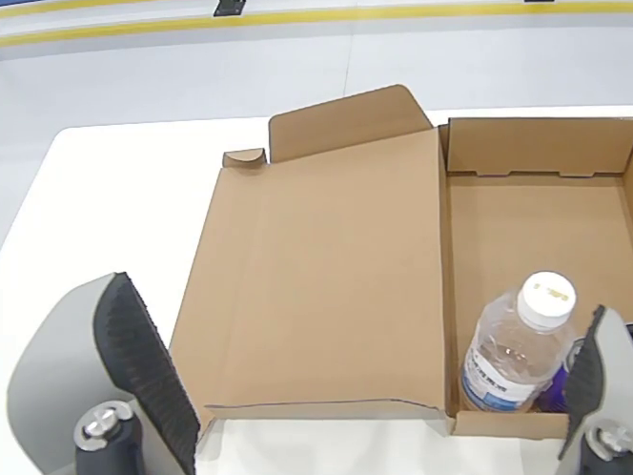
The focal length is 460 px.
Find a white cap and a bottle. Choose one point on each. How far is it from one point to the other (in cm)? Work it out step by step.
White cap: at (548, 298), depth: about 26.1 cm
Bottle: at (522, 336), depth: about 28.6 cm
Offset in the image plane: about 2.5 cm
Depth offset = 28.6 - 26.1 = 2.5 cm
Total distance = sqrt(offset in the image plane^2 + depth offset^2) = sqrt(2.5^2 + 2.5^2) = 3.5 cm
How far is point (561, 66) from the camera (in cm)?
183.6
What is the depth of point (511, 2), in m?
2.070
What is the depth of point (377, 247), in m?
0.440
